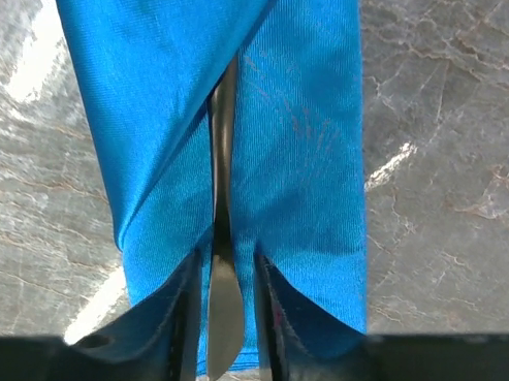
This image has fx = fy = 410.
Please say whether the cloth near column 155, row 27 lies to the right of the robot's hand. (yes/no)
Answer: No
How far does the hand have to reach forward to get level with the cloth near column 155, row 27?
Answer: Close to 0.032 meters.
